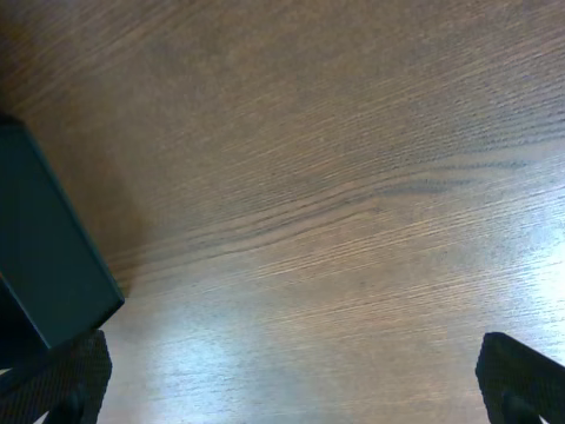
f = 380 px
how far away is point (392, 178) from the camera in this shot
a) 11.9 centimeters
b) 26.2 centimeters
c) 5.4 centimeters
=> b
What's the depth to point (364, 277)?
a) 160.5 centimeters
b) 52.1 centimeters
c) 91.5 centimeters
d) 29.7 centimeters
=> d
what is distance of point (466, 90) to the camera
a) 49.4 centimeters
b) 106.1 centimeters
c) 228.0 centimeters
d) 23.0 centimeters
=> d
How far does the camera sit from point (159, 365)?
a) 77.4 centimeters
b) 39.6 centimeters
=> b
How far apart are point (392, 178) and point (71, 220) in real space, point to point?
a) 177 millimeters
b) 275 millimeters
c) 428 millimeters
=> b
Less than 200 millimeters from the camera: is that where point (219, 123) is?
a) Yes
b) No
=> b
